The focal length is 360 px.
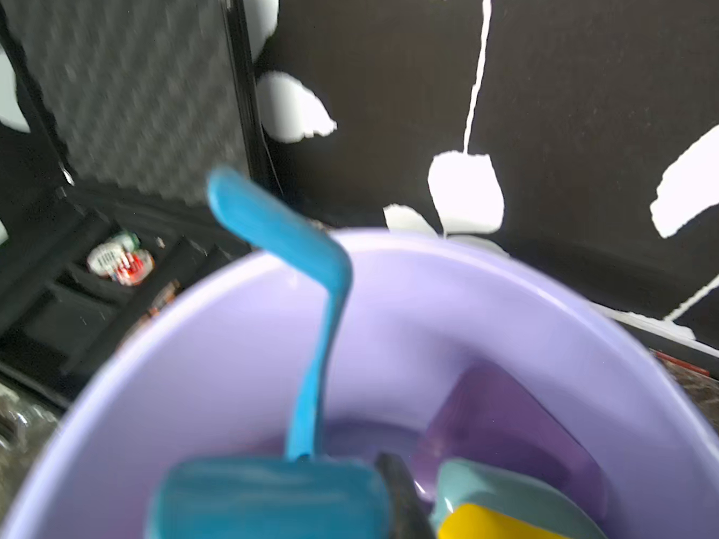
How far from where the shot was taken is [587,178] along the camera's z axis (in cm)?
28.3

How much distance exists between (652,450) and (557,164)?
219mm

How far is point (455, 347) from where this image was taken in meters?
0.186

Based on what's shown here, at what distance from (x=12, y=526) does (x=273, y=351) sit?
104 millimetres

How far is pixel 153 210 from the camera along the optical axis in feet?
1.302

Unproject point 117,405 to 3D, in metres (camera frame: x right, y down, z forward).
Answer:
(-0.089, 0.046, 0.129)

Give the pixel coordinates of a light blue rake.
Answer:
[318,348]

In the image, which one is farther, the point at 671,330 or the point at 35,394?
the point at 671,330

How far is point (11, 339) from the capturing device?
1.107ft

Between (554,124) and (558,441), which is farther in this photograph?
(554,124)

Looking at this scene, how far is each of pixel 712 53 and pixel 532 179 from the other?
0.119m

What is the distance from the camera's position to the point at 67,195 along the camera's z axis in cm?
43.9

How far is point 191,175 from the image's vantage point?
1.218 feet

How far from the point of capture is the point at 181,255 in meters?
0.386

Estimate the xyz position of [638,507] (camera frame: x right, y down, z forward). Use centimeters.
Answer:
(9.3, 7.4, 12.7)

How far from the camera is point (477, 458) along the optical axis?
16.4cm

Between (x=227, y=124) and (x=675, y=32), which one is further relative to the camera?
(x=227, y=124)

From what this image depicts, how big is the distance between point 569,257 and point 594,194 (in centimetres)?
6.8
